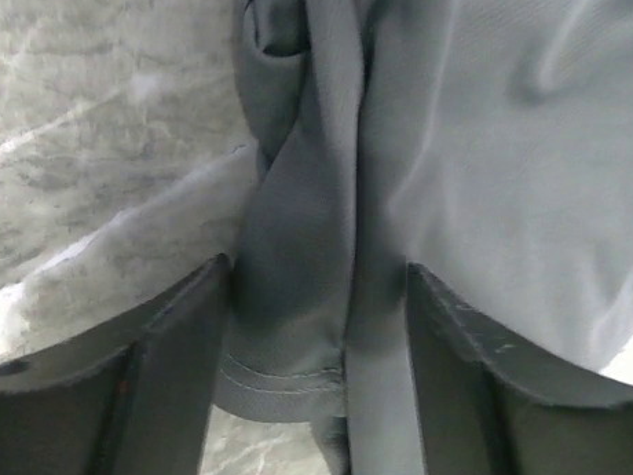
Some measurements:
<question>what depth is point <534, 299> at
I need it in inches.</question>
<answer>That's 8.1in.</answer>
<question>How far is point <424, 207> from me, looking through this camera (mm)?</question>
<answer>It's roughly 163mm from the lens.</answer>
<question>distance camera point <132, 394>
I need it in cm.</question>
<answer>8.4cm.</answer>
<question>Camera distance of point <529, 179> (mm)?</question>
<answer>Maybe 184mm.</answer>
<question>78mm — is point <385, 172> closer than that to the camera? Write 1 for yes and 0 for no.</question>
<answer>0</answer>
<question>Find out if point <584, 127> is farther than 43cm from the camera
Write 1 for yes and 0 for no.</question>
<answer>0</answer>
